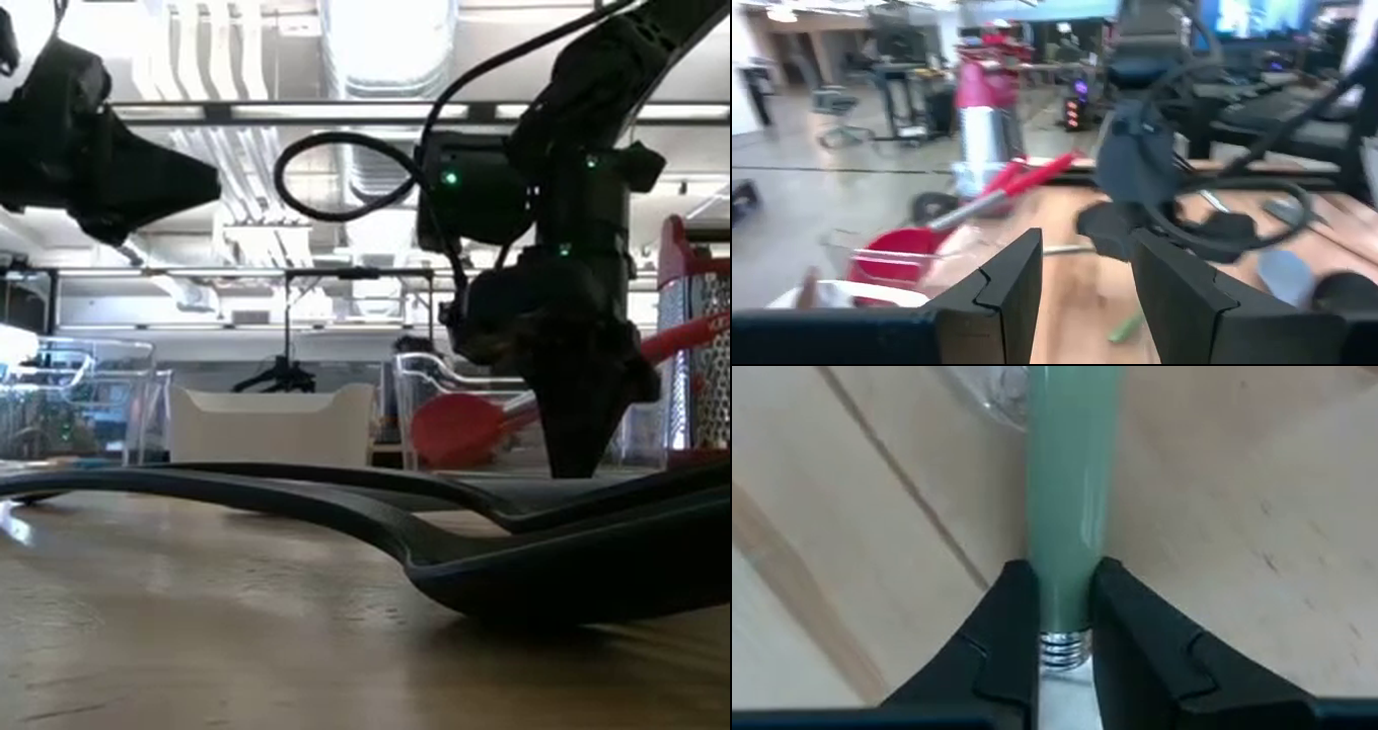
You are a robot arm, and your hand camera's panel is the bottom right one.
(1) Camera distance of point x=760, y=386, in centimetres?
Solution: 8.6 centimetres or so.
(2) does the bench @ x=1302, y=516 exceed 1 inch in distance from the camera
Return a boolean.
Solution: True
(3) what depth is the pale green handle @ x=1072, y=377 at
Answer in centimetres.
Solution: Maybe 7.3 centimetres.
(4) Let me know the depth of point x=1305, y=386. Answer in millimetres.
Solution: Somewhere near 78 millimetres.
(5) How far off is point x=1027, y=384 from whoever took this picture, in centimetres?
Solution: Estimated at 7.7 centimetres.
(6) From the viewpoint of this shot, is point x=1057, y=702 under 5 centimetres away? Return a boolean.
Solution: False
